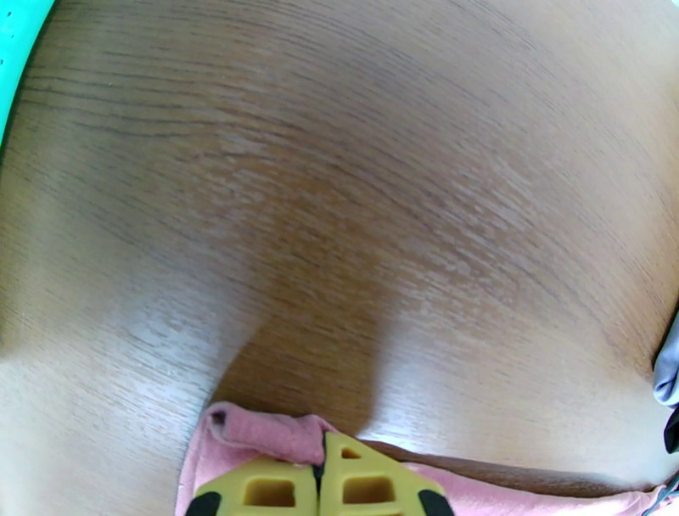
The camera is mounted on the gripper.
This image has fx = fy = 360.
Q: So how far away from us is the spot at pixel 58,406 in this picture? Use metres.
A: about 0.085 m
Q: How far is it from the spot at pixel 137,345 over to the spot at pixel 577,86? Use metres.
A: about 0.135 m
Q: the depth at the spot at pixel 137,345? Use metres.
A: about 0.080 m
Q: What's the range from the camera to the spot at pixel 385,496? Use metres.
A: about 0.065 m
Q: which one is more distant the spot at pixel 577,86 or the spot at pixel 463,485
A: the spot at pixel 463,485
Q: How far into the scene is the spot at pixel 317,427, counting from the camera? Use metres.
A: about 0.083 m
